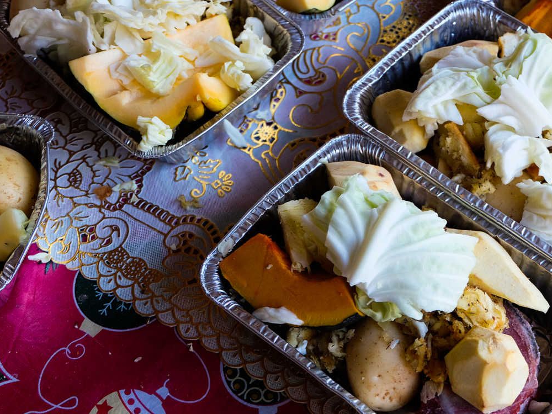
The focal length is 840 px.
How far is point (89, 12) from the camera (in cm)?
61.9
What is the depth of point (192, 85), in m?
0.593
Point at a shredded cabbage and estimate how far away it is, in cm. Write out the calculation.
Pixel: (392, 249)
Edges: (318, 204), (462, 290)
Apparent size = sqrt((462 - 318)^2 + (290 - 204)^2) = 168 px
Physical size ≈ 9.9 cm
Distance from the camera = focal length * physical size / apparent size = 840 * 9.9 / 168 = 49.5 cm
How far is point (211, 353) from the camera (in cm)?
54.3
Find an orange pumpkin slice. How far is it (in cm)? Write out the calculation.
Pixel: (287, 285)
Edges: (227, 257), (360, 313)
Apparent size = sqrt((360 - 227)^2 + (313 - 257)^2) = 144 px
Physical size ≈ 8.7 cm
Distance from the camera = focal length * physical size / apparent size = 840 * 8.7 / 144 = 50.7 cm
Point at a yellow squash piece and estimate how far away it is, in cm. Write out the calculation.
Pixel: (147, 100)
Edges: (87, 90), (237, 90)
Apparent size = 237 - 87 = 150 px
Physical size ≈ 10.7 cm
Distance from the camera = focal length * physical size / apparent size = 840 * 10.7 / 150 = 59.9 cm
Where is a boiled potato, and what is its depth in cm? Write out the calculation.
Pixel: (381, 366)
Edges: (367, 317), (392, 409)
Apparent size = sqrt((392 - 367)^2 + (409 - 317)^2) = 95 px
Physical size ≈ 5.6 cm
Distance from the camera = focal length * physical size / apparent size = 840 * 5.6 / 95 = 49.5 cm
